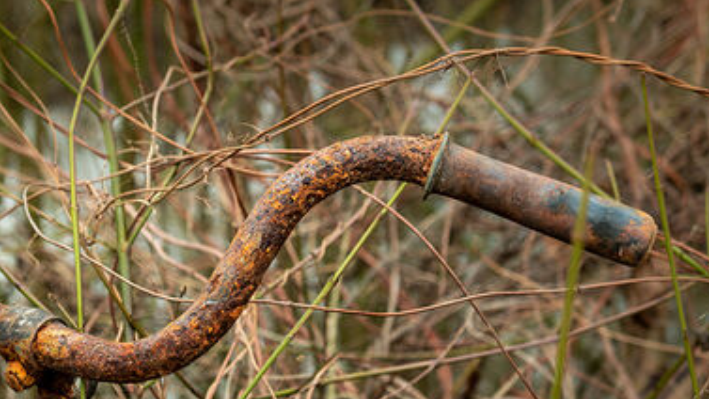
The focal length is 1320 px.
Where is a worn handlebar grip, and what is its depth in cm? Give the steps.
Position in the image: (544, 204)
Endpoints: (435, 166), (651, 243)
Span in pixels = √((651 - 435)² + (243 - 166)²) = 229 px
True span ≈ 11.9 cm
Depth = focal length × true span / span in pixels = 1320 × 11.9 / 229 = 68.6 cm
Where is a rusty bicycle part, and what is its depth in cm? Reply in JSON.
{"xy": [98, 356], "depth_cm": 69.9}
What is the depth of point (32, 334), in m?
0.710
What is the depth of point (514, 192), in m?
0.689
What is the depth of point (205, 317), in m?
0.694
